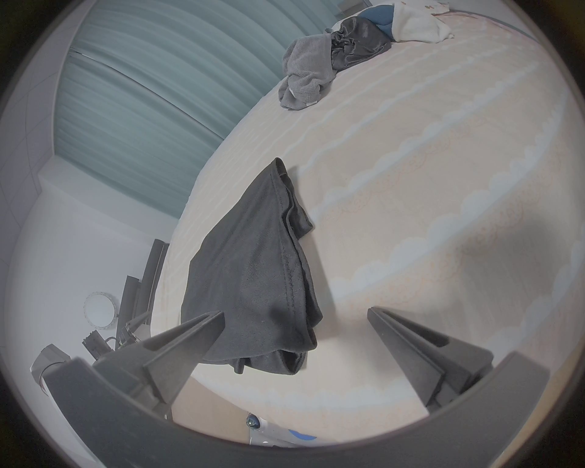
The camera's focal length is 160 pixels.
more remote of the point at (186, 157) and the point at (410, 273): point at (186, 157)
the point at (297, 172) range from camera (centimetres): 20.3
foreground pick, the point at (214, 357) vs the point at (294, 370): point at (294, 370)
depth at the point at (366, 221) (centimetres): 11.5
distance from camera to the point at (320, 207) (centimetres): 15.3
